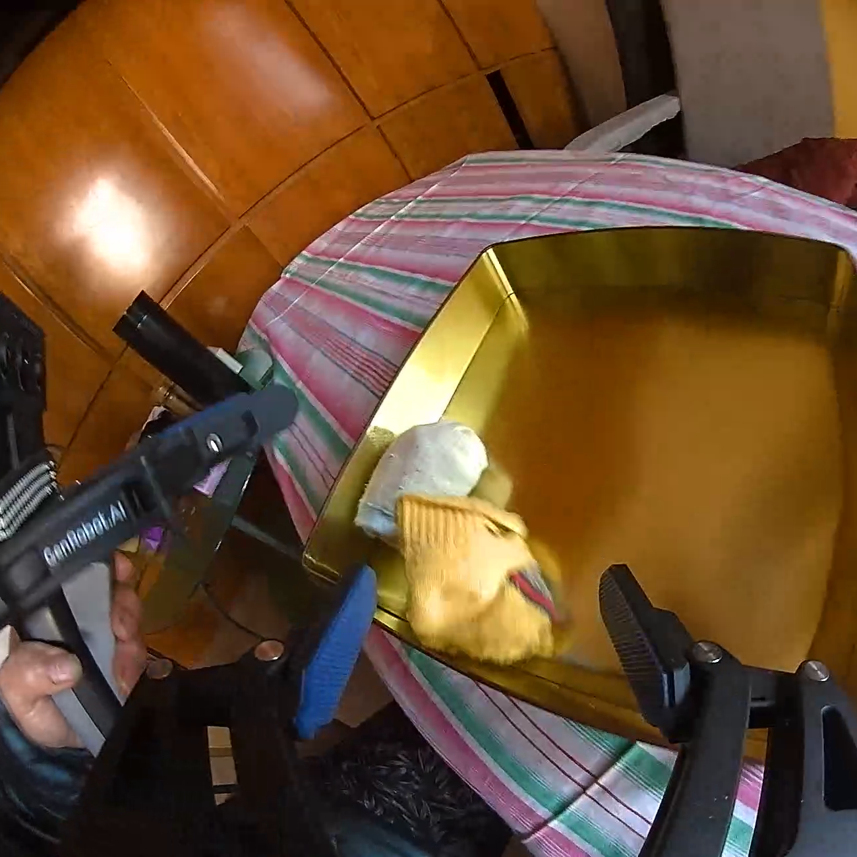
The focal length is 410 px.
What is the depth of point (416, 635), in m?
0.156
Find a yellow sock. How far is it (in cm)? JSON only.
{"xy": [482, 581], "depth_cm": 15.5}
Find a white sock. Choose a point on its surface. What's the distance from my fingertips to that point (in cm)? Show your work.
Where the fingertips would meet: at (488, 574), depth ≈ 12.9 cm
White sock: at (433, 472), depth ≈ 20.8 cm
Forward = object depth − fingertip depth = 20.8 − 12.9 = 7.9 cm
Right of the fingertips ≈ -2.8 cm
Down from the fingertips ≈ -3.1 cm
Distance = √(forward² + right² + down²) = √(7.9² + (-2.8)² + (-3.1)²) = 8.9 cm
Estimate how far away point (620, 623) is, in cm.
9.4
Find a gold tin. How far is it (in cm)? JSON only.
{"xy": [687, 422], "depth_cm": 20.7}
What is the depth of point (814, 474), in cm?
15.9
